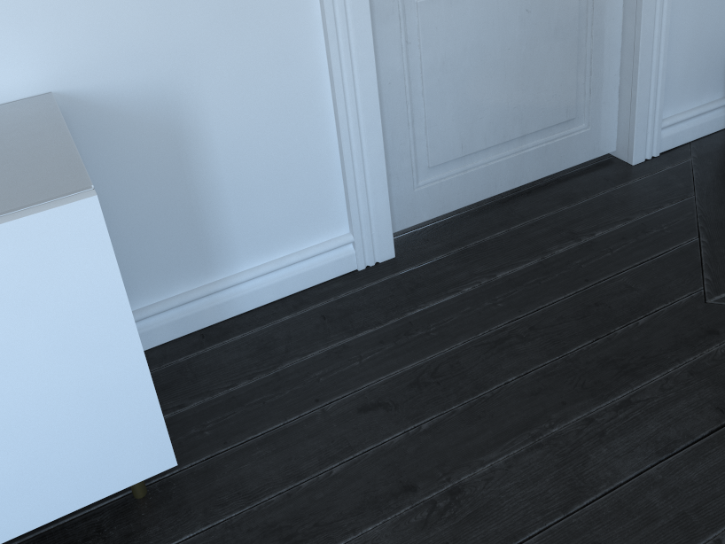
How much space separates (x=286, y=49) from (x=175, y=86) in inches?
11.3

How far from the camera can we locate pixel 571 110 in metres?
2.47

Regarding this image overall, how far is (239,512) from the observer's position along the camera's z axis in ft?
5.40

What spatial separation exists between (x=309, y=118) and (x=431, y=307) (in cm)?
59

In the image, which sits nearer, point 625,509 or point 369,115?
point 625,509

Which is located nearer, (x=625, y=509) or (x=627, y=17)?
(x=625, y=509)

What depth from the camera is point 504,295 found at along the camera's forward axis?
83.1 inches

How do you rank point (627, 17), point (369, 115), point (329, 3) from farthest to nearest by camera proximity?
point (627, 17) > point (369, 115) > point (329, 3)

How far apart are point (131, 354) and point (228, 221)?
26.3 inches

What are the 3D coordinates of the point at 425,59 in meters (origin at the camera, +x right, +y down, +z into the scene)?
(0.18, -0.59, 2.13)

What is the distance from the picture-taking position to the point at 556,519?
155 centimetres

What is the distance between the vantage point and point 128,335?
1.40m

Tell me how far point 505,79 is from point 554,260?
560mm

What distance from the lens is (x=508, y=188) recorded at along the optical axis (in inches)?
98.6

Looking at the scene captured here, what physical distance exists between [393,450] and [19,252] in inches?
34.5

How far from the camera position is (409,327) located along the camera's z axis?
80.6 inches

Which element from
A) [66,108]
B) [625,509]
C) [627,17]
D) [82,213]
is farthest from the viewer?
[627,17]

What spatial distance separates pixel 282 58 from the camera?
187 centimetres

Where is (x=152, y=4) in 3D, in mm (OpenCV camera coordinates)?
(-467, -588, 1671)

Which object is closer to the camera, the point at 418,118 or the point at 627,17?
the point at 418,118

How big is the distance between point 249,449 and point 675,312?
1.09 m

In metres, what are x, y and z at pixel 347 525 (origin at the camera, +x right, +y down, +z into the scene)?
(-0.03, 0.48, 1.59)

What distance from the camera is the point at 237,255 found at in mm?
2094
